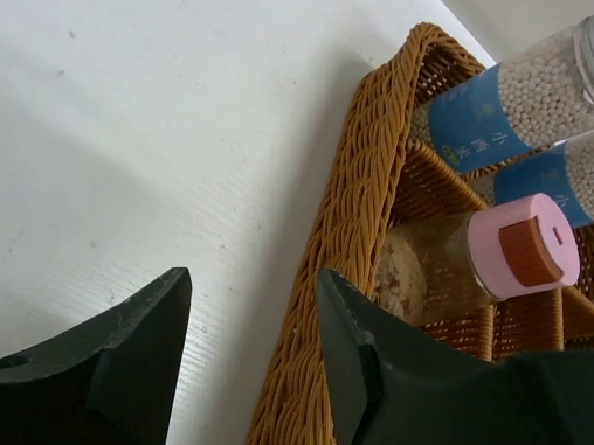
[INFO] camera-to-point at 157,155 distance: 23.6 centimeters
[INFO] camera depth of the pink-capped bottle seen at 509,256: 22.0 centimeters
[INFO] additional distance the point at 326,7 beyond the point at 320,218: 8.6 centimeters
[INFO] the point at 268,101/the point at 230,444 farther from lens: the point at 268,101
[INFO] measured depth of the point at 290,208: 28.3 centimeters
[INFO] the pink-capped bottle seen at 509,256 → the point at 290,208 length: 12.4 centimeters
